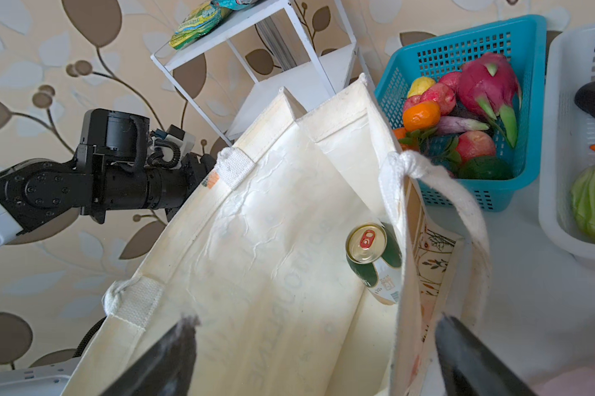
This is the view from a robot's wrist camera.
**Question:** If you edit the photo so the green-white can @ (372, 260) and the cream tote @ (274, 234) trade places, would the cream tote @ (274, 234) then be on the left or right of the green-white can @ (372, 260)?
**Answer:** Right

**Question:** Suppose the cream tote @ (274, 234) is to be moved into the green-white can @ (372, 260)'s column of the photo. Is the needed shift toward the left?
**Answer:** No

